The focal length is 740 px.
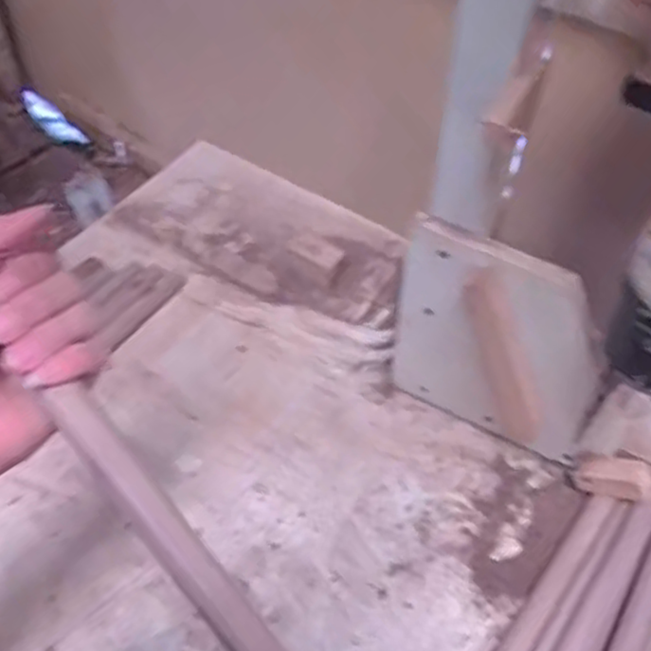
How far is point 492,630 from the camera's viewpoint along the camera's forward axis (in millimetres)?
565

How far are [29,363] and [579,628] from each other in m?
0.434

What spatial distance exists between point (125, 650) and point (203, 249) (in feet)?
1.370

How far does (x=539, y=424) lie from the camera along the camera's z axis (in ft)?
1.975

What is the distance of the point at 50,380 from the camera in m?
0.341

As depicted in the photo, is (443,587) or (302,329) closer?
(443,587)

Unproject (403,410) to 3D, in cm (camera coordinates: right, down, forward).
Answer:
(7.2, 7.9, 68.2)

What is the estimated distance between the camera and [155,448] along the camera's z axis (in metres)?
0.656

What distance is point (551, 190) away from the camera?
4.587ft

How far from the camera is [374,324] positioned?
2.469ft

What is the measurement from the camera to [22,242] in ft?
1.177

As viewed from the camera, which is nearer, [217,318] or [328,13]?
[217,318]

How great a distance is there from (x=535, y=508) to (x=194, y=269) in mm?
413

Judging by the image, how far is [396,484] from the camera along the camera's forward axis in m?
0.636

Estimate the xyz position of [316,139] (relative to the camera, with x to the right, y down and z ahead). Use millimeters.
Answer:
(-25, -545, 2147)

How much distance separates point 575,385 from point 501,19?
0.284m

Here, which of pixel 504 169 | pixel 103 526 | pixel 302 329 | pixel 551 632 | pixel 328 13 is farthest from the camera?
pixel 328 13

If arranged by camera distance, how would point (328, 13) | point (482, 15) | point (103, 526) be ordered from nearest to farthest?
point (482, 15), point (103, 526), point (328, 13)

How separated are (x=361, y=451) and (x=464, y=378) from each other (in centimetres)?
11.3

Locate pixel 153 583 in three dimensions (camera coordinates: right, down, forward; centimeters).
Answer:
(-13.4, 20.2, 59.1)

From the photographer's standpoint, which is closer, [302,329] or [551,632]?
[551,632]

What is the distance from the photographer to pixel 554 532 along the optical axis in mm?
605

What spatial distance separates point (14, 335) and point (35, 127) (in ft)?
7.151
